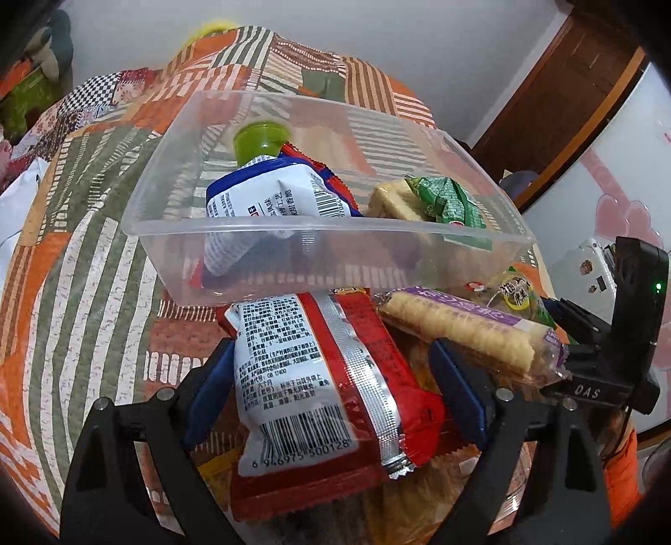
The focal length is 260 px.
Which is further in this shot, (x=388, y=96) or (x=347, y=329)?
(x=388, y=96)

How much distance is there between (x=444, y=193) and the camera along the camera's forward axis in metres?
0.16

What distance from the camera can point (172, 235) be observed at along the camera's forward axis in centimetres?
8.2

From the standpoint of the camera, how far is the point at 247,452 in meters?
0.07

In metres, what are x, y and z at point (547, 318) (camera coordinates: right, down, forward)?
(0.172, 0.038, 0.156)

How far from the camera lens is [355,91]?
18.92 inches

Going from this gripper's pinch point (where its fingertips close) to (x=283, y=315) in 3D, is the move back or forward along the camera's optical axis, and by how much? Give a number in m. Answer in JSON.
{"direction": "back", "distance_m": 0.025}

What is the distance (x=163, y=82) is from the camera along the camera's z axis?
298mm

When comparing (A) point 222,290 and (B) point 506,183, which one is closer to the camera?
(A) point 222,290

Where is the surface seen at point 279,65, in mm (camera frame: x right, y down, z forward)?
(-111, -403, 377)

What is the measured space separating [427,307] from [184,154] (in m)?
0.18

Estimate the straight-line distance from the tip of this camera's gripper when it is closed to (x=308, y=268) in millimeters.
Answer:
39

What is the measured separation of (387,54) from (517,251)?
1.63 metres

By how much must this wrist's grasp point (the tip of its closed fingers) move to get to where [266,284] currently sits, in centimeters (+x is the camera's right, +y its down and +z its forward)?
(-3.6, -2.8, 0.2)

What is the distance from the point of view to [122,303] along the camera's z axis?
12.2cm

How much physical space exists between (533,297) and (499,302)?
3.7 centimetres

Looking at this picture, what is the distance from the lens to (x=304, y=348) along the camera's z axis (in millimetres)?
91

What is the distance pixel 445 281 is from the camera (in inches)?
7.40

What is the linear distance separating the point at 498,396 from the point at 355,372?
0.163ft

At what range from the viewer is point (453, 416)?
0.243 feet

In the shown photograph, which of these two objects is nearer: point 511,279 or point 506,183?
point 511,279

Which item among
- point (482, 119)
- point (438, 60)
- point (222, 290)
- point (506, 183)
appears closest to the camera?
point (222, 290)

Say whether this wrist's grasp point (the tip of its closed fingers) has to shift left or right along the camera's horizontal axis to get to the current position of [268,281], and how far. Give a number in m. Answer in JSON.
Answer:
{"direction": "left", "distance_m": 0.035}

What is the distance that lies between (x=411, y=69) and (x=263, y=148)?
171.5 centimetres

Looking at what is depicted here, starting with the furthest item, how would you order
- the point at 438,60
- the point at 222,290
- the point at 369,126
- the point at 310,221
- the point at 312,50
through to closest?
1. the point at 438,60
2. the point at 312,50
3. the point at 369,126
4. the point at 222,290
5. the point at 310,221

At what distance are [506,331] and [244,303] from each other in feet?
0.40

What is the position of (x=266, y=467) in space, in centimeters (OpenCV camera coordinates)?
(-2.1, 6.0, 6.0)
